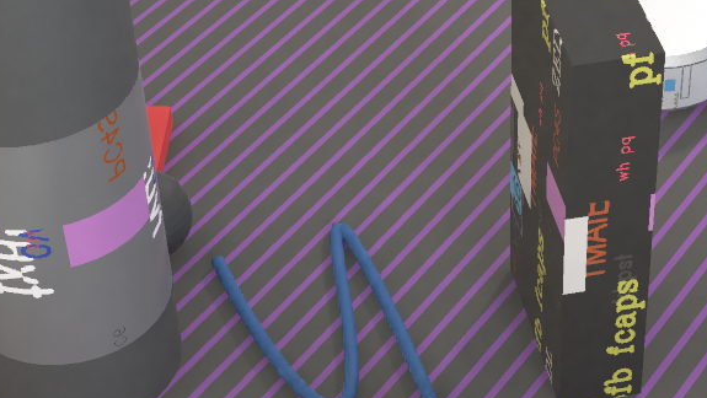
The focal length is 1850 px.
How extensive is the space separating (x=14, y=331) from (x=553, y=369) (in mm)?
224

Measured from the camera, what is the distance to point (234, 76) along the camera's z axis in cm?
97.0

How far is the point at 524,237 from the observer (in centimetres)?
80.2

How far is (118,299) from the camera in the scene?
749mm

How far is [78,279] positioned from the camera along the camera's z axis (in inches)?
28.82

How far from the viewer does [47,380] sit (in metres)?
0.766

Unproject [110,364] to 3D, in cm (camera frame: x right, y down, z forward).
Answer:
(-10.1, 6.8, 76.7)

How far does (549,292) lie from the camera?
2.515 ft

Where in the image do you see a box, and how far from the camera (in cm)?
(583, 160), 69.5 cm

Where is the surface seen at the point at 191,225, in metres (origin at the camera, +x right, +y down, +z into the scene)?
(-0.075, 0.012, 0.857)

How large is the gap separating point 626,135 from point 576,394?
0.451 ft

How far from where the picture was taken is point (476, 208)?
0.881m

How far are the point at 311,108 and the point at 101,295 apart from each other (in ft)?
0.770

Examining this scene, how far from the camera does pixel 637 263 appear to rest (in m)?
0.735
